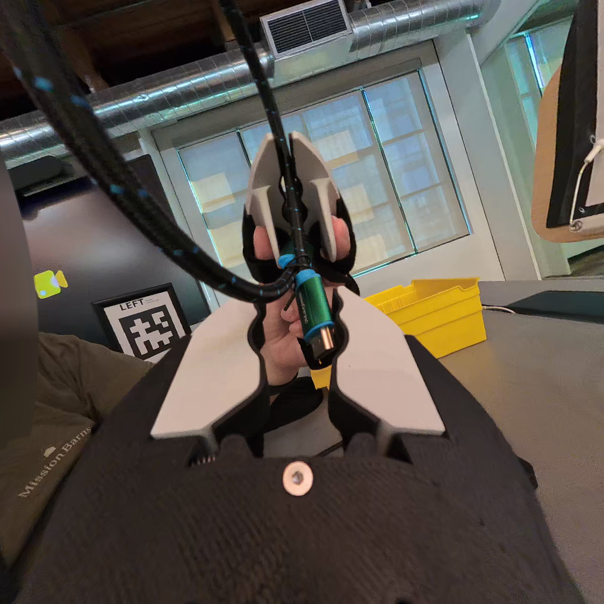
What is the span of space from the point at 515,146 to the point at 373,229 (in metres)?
1.71

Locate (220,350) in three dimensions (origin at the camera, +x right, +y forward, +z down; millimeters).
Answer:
(-28, 86, 17)

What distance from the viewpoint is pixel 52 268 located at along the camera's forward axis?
1.37 m

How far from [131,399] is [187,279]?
4.907ft

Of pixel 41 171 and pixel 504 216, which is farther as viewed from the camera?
pixel 504 216

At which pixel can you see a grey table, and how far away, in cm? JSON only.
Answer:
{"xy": [539, 376], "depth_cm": 28.3}

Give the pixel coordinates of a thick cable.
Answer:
(98, 147)

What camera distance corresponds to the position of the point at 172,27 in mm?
2254

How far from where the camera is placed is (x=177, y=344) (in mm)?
89

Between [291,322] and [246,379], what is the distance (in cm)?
14.1

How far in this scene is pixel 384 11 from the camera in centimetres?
216.0

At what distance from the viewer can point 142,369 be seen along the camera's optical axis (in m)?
0.36

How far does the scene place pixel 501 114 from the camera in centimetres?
276.1

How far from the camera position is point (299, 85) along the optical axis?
2781 mm

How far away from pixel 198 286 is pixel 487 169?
129.87 inches

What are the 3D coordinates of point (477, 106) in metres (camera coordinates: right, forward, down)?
(1.856, 2.682, -2.069)

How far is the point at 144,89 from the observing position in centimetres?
207.1

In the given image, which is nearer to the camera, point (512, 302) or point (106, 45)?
point (512, 302)

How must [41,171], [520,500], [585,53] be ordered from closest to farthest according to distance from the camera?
[520,500]
[585,53]
[41,171]

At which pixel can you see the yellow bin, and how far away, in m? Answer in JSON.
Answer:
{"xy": [434, 310], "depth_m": 0.387}
